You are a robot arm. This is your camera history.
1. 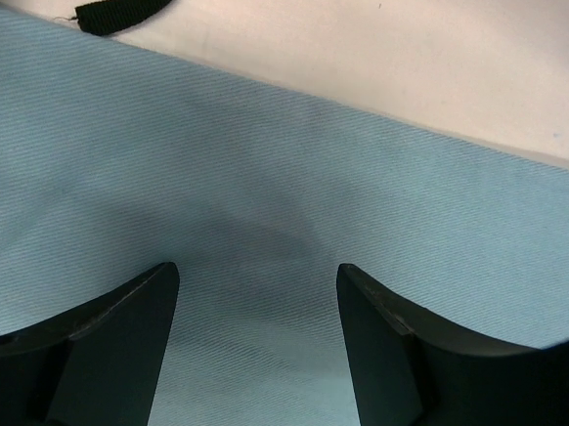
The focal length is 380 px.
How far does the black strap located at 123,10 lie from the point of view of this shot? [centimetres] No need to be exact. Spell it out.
thirteen centimetres
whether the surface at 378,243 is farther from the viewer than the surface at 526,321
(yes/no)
no
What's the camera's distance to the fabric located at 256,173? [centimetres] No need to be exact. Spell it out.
fifteen centimetres
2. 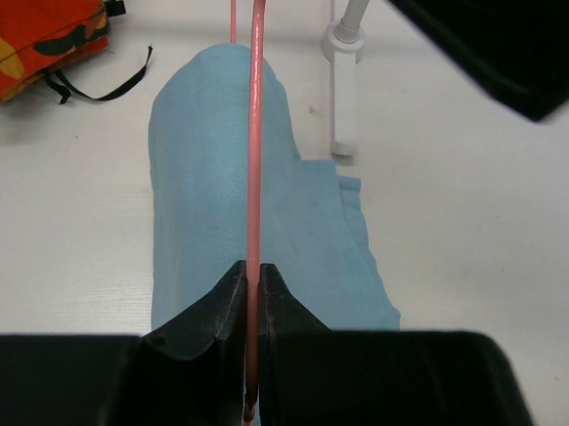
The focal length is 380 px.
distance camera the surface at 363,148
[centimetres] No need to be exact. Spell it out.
fifty centimetres
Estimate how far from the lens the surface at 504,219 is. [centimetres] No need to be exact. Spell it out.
fifty centimetres
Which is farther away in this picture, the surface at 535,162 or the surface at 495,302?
the surface at 535,162
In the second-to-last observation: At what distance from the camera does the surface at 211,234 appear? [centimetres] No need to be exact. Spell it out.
fifteen centimetres
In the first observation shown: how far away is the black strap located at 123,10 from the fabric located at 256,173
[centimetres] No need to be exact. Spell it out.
seven centimetres
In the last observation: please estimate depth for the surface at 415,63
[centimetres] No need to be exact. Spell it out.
fifty-seven centimetres
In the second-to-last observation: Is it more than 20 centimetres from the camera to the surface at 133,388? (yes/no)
no
